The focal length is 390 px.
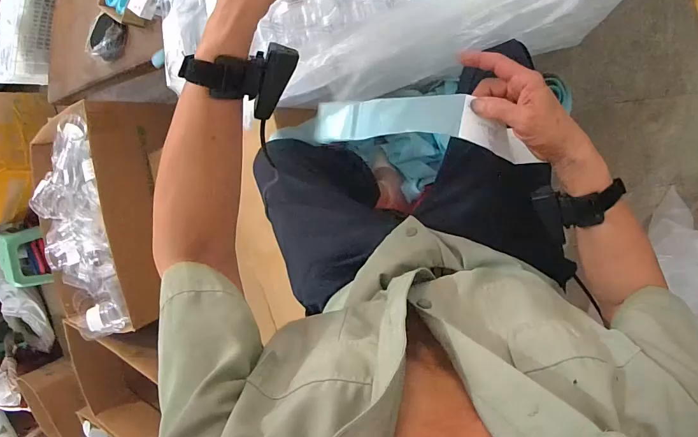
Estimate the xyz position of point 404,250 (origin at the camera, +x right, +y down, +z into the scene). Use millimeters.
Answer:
(66, 39, 463)

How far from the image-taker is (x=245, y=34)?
294 mm

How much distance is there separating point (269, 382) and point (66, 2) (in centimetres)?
145.2

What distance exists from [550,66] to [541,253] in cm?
63.3

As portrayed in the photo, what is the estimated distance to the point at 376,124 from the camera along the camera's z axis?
454 mm

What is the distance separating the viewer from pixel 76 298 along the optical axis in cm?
104.5

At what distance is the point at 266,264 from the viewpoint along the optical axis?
3.275ft

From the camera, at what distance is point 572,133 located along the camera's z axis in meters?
0.36

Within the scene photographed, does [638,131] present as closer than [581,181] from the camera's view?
No

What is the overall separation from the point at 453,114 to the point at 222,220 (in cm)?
25.7

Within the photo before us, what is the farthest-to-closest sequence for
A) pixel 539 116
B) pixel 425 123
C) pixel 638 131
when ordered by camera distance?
pixel 638 131 > pixel 425 123 > pixel 539 116

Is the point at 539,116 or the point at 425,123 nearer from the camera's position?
the point at 539,116

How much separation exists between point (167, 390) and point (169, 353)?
3.1 cm

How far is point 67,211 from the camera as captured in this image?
83.1 cm

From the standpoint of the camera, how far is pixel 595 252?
380mm

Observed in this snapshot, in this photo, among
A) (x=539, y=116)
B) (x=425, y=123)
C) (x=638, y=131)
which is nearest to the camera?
(x=539, y=116)

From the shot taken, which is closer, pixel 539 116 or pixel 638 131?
pixel 539 116

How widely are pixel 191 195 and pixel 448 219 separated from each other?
1.228ft

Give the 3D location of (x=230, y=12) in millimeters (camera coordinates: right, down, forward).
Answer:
(-100, -163, 276)

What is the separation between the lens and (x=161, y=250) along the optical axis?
337mm

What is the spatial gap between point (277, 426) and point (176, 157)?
0.23 meters

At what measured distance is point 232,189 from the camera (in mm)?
358

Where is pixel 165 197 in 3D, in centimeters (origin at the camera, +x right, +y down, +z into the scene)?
(-16.4, -1.4, 32.3)
